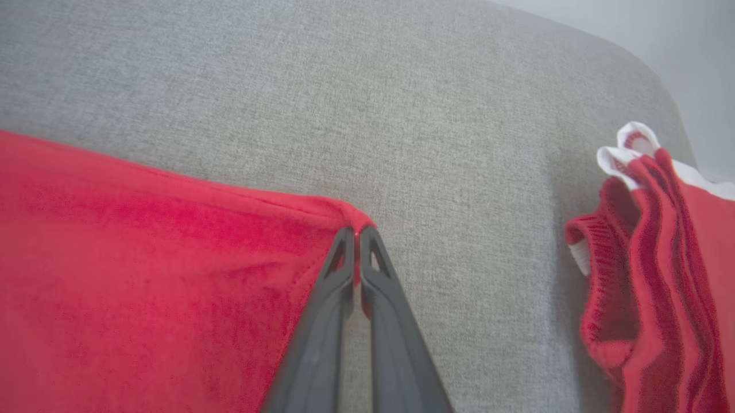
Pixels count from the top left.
Prompt: Of point (279, 51) and point (479, 344), which lies nearer to the camera? Tell me briefly.
Response: point (479, 344)

Prompt: Of point (463, 19) and point (205, 346), which lies nearer to the camera? Tell me briefly.
Response: point (205, 346)

Prompt: Of point (52, 259) and point (583, 138), which lies nearer to the camera? Tell me briefly.
Response: point (52, 259)

Prompt: the depth at point (386, 240) (inches)? Tell me briefly.
Response: 5.2 inches.

Prompt: Please give distance of point (205, 346) from point (463, 19). Give it in inches. Tell me briefly.
Response: Around 10.1 inches.

